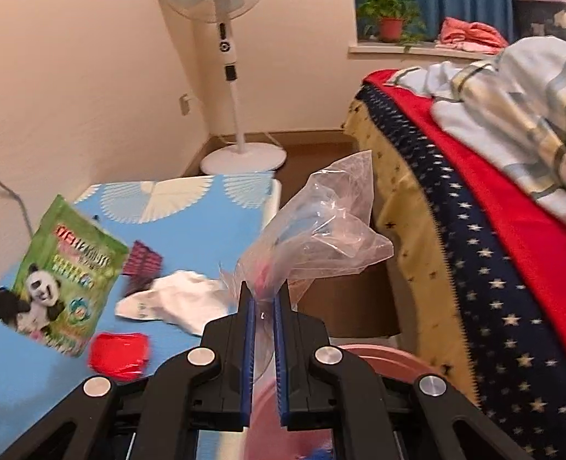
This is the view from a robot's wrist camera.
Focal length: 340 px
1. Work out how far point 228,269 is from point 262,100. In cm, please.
130.6 centimeters
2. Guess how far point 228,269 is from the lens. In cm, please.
45.9 centimeters
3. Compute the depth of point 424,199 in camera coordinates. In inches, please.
18.2 inches
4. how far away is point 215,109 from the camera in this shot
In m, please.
1.606 meters
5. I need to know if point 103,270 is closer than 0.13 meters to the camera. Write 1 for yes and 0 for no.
0
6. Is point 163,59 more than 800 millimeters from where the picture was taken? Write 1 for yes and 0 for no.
1
